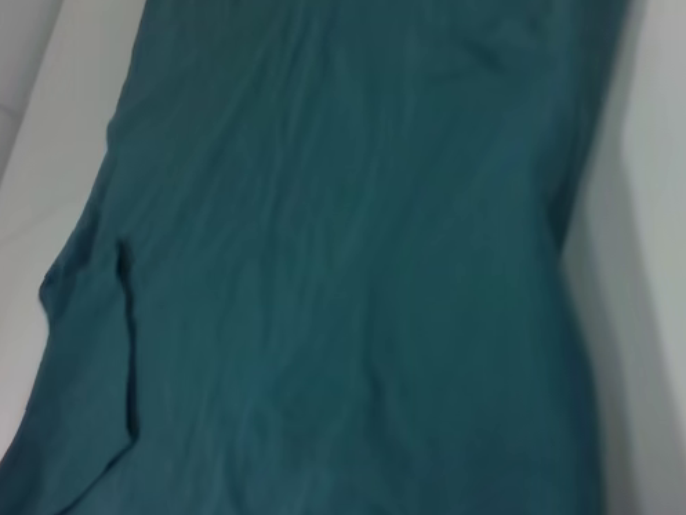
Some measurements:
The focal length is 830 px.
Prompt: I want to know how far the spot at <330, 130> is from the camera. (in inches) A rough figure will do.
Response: roughly 18 in

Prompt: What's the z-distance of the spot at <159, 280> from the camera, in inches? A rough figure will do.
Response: roughly 21 in

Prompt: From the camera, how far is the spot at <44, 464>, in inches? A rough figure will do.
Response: roughly 21 in

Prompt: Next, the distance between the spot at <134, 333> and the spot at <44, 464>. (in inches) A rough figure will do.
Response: roughly 4 in

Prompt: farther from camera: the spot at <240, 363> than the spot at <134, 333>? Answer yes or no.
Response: no

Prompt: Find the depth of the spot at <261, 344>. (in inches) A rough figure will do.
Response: roughly 16 in

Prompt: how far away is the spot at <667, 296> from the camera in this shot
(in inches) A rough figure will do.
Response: roughly 10 in

